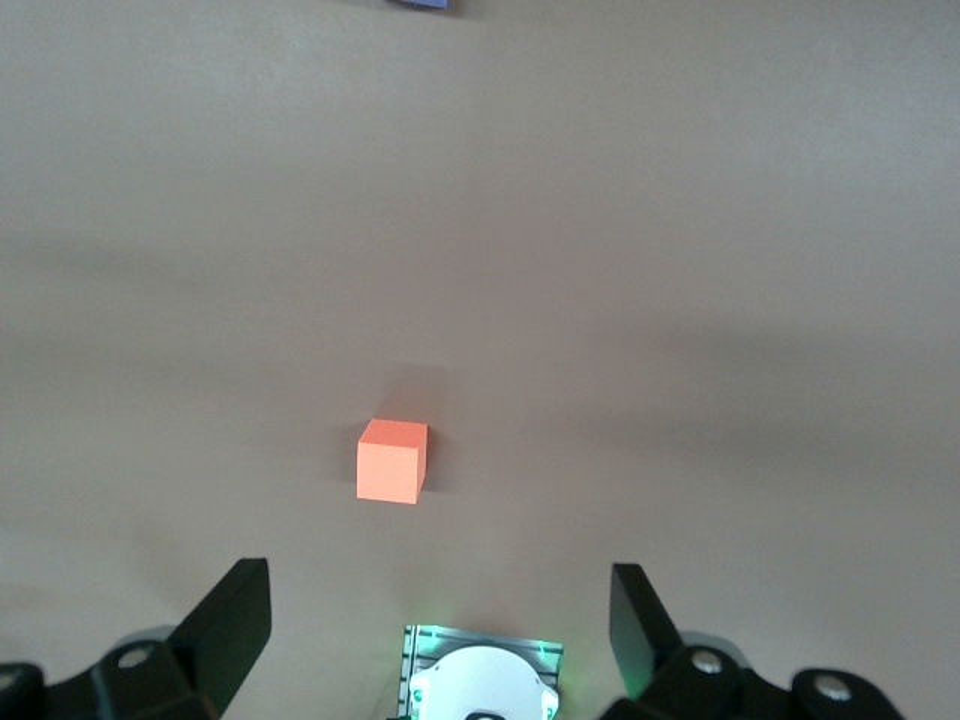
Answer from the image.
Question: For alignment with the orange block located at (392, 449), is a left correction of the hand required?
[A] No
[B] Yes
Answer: [B]

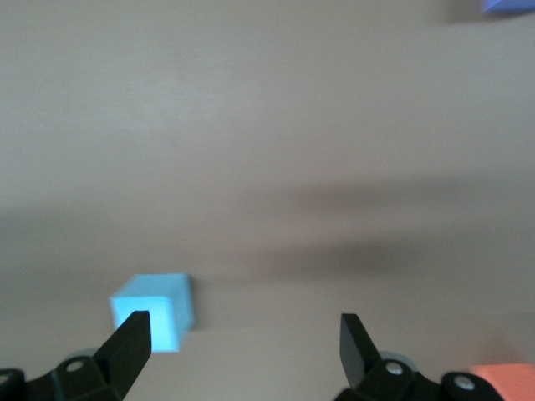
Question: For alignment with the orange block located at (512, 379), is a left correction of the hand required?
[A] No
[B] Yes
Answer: [A]

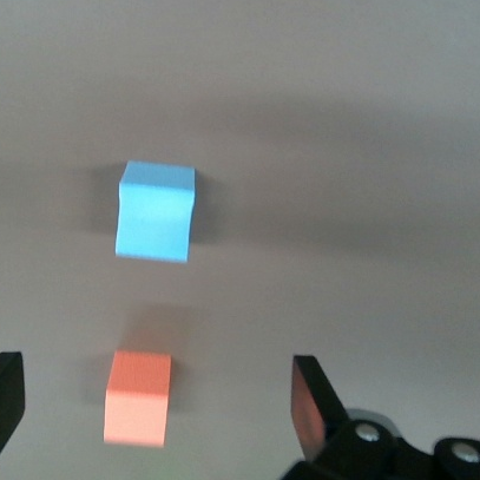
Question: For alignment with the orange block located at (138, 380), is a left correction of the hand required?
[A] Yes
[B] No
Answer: [A]

